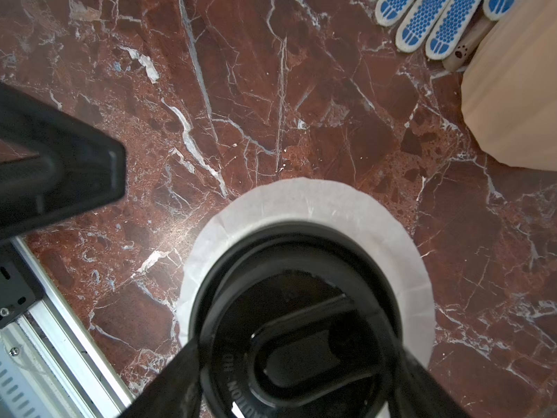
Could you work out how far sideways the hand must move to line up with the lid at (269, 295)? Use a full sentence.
Relative to the jaws, the side-to-side position of the lid at (269, 295) is 0.3 in left.
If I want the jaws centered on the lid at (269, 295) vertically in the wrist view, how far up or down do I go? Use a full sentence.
Aligning the fingers with the lid at (269, 295), as seen in the wrist camera, takes a vertical move of 1.0 in up.
